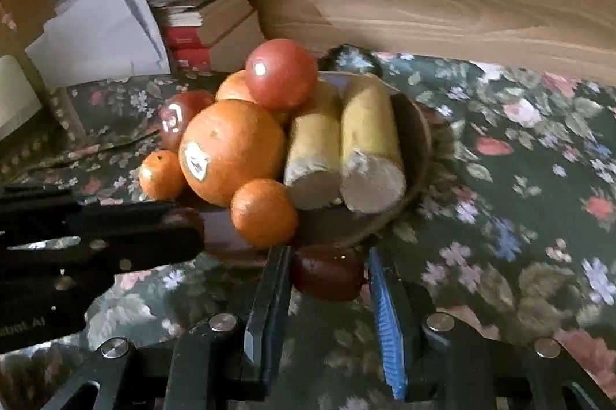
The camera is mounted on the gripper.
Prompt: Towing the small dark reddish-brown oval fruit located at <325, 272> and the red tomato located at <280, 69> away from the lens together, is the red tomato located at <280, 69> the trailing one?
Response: no

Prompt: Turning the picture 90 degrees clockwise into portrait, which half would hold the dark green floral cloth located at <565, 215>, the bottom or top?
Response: bottom

